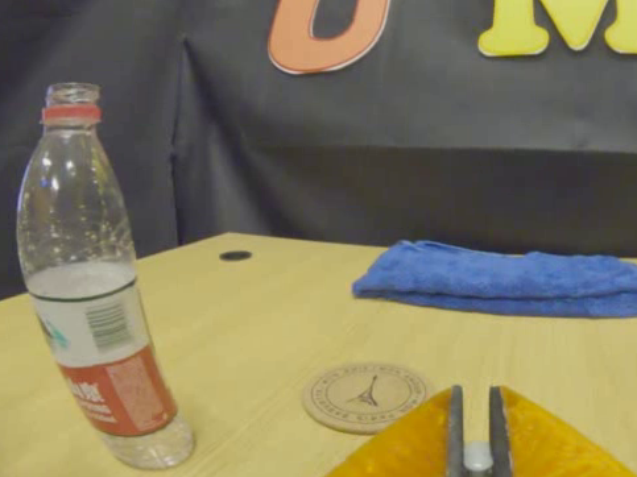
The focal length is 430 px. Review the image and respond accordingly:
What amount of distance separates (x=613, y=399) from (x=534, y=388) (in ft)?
0.20

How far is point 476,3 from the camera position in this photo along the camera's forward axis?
0.57 meters

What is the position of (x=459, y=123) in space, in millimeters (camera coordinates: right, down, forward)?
(216, -209, 617)

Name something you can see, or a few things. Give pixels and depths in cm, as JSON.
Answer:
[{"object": "round coaster", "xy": [364, 395], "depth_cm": 28.2}, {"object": "folded blue towel", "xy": [513, 277], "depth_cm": 43.5}]

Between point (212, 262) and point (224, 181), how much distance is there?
1.017 feet

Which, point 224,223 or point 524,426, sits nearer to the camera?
point 524,426

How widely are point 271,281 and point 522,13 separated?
60.9cm

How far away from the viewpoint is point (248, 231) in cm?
94.7

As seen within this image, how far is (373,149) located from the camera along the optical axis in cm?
70.9

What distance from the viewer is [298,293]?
1.759ft

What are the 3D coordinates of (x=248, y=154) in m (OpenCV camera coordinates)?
(-0.159, -0.196, 0.894)

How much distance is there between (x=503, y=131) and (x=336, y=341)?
0.44 m

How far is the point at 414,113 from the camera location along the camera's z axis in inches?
26.00

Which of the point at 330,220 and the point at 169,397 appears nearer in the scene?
the point at 169,397

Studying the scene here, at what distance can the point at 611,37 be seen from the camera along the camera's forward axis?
1.465 ft

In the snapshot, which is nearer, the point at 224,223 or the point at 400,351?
the point at 400,351

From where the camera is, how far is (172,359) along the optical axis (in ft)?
1.20

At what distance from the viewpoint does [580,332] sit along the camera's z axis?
0.33 m
